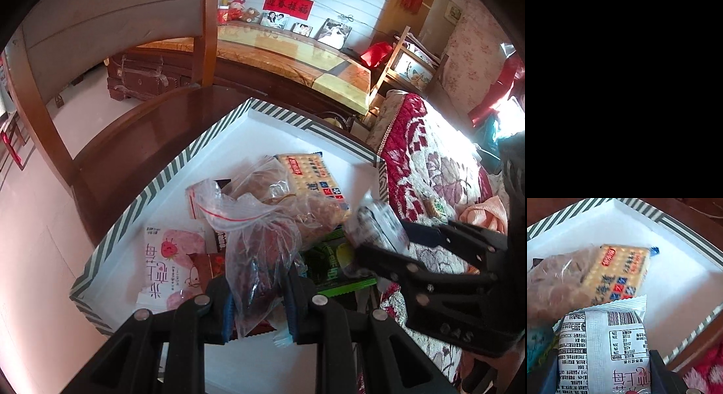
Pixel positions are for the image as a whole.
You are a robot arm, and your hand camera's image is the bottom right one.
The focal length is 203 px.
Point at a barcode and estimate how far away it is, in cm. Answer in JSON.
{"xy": [623, 318], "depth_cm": 11.8}
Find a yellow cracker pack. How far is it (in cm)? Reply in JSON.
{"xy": [622, 276], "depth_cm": 19.0}
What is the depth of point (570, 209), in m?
0.251
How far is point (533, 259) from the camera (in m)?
0.232
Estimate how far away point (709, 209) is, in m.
0.454
